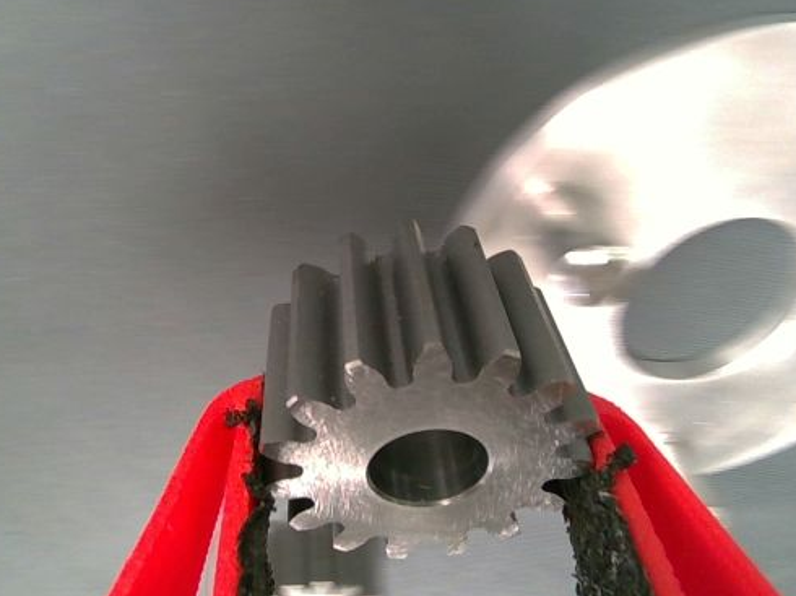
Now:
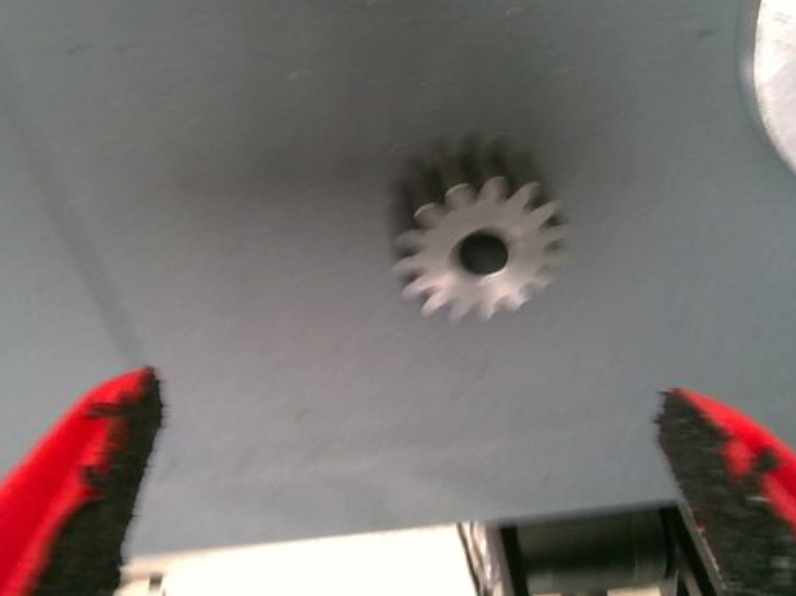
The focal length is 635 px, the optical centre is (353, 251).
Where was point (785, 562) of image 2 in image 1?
on the gripper
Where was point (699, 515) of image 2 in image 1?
on the gripper
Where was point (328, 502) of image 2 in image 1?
out of view
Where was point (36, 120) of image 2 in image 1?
out of view
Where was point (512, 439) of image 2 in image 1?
out of view
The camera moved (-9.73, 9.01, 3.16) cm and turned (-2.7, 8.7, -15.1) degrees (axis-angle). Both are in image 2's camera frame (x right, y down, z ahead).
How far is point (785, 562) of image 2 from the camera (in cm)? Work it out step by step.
In image 1: it moves with the camera, so can't triangulate
Estimated depth ≈ 6.9 cm
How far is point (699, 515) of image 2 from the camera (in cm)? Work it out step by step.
In image 1: it moves with the camera, so can't triangulate
Estimated depth ≈ 8.4 cm
